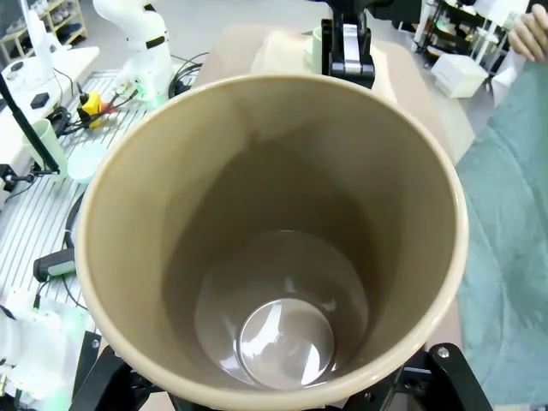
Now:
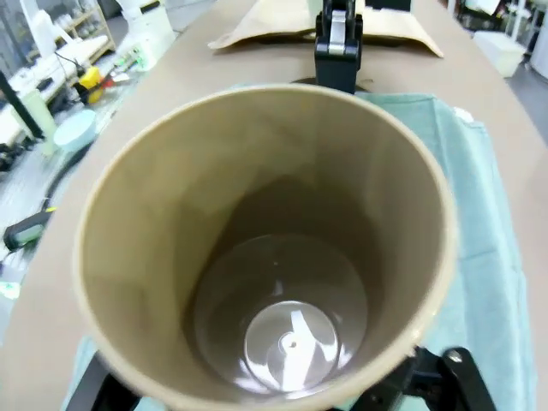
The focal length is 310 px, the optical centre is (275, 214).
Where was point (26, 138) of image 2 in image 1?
[36, 164]
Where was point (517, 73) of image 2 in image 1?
[476, 94]
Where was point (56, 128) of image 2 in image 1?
[68, 159]
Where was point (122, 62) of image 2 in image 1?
[123, 90]
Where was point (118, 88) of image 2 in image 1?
[118, 114]
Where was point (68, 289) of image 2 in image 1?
hidden
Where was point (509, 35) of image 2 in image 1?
[474, 58]
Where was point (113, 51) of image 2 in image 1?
[83, 38]
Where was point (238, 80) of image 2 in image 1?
hidden
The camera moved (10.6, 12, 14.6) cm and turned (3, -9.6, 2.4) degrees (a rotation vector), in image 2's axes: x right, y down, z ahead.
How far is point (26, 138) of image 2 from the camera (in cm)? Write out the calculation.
In image 1: (36, 164)
Lens distortion: too large to triangulate
Estimated depth ≈ 57.0 cm
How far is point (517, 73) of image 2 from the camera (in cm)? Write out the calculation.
In image 1: (476, 94)
Lens distortion: too large to triangulate
Estimated depth ≈ 188.0 cm
